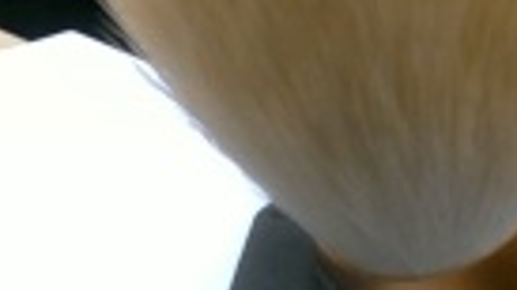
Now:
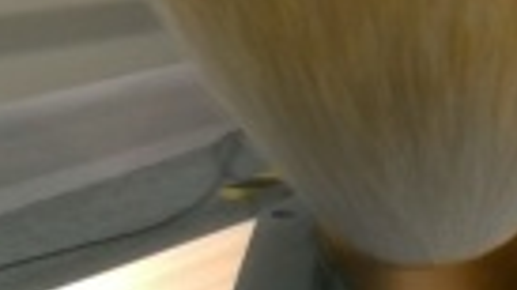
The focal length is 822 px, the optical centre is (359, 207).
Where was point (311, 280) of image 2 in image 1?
on the gripper
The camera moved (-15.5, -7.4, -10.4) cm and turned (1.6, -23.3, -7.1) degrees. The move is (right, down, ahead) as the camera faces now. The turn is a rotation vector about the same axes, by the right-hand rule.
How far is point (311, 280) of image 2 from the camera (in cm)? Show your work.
Match in image 1: it moves with the camera, so can't triangulate
Depth by eye: about 8.3 cm
